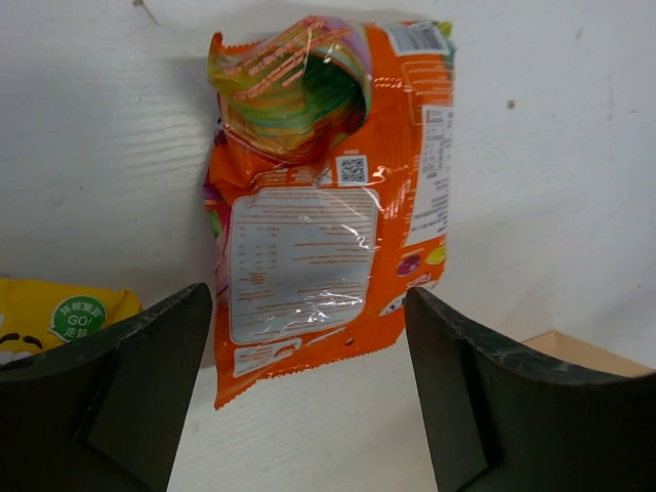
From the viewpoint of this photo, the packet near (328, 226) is 16.1 centimeters away.
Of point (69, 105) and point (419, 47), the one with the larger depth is point (419, 47).
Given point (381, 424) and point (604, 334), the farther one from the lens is point (604, 334).
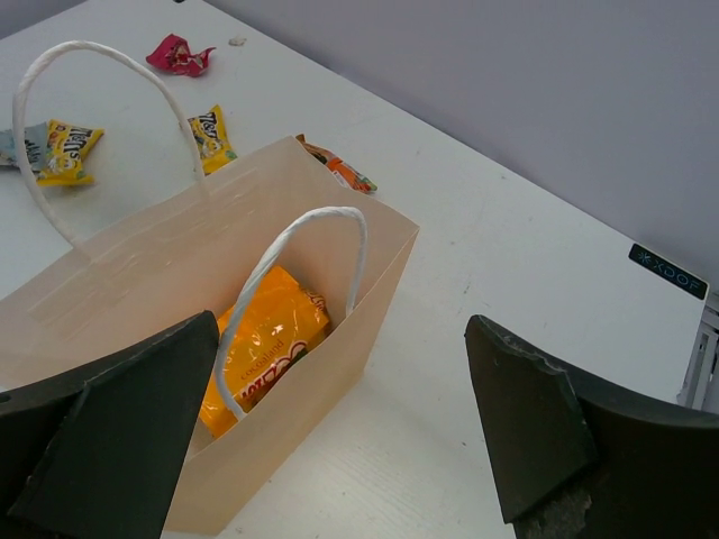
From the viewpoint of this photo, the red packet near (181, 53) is 70.2 centimeters away.
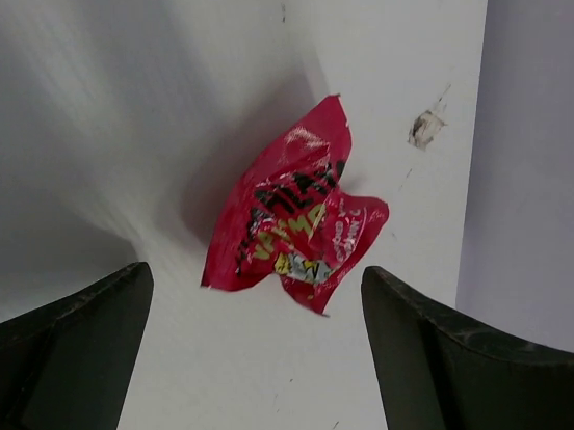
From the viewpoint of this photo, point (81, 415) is 9.3 centimeters away.
